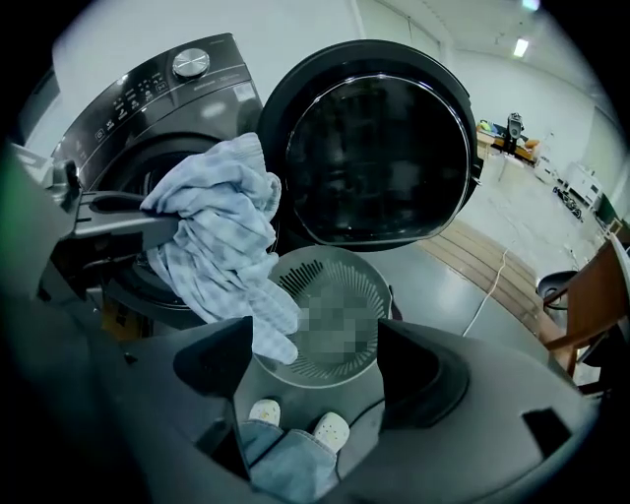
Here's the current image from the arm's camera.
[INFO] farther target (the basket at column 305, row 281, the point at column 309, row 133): the basket at column 305, row 281
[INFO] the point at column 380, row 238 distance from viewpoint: 0.32 metres
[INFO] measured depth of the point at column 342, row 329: 0.52 metres
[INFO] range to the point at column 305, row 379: 0.26 metres
